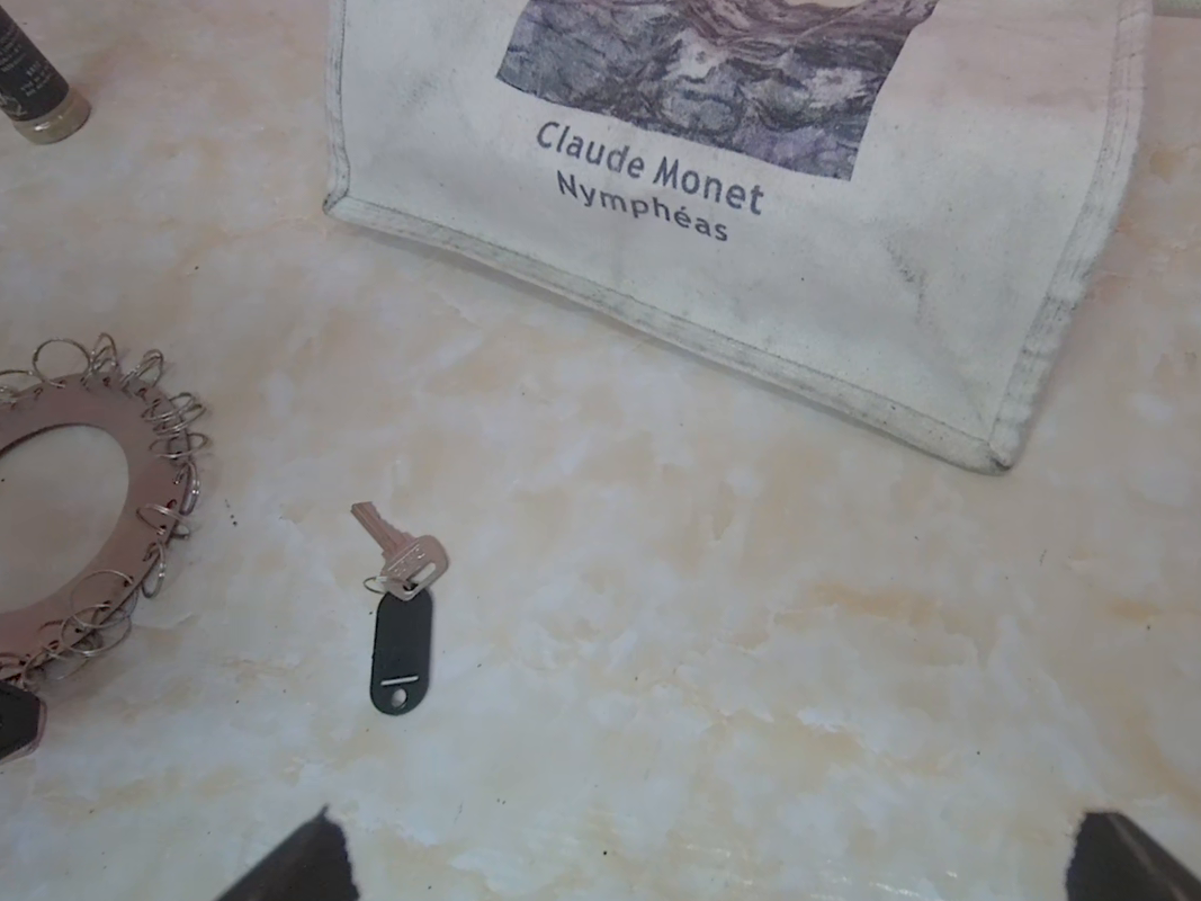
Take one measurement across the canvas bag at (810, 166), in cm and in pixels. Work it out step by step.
Real size ≈ 35.2 cm
Endpoints: (327, 97), (1115, 211)
Size in the image = sqrt((1115 - 327)^2 + (211 - 97)^2) = 796 px
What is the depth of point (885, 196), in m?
0.287
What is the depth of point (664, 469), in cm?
32.7
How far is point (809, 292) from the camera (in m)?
0.314
